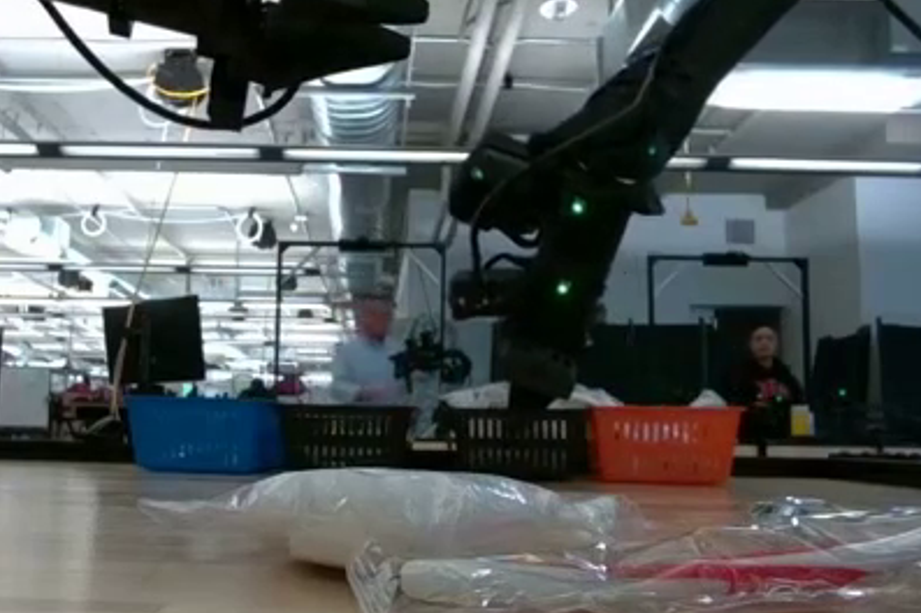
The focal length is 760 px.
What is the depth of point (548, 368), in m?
0.508
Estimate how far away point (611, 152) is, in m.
0.530
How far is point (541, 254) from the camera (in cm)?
56.0
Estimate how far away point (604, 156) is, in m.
0.532
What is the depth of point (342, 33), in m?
0.386
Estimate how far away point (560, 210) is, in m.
0.544
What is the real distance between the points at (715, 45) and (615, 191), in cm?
11.4
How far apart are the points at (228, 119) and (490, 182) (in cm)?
22.7
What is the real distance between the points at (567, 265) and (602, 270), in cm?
2.7
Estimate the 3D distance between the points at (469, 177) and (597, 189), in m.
0.099
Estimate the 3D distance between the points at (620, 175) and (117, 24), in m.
0.372
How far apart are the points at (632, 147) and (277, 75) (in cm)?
26.5
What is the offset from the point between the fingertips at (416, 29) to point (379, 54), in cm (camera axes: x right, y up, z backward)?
-1.9, -1.0, -0.6
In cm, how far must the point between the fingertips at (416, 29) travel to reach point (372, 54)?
2.5
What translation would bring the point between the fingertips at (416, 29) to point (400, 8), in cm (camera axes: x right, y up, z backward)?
-0.9, 0.0, 2.4
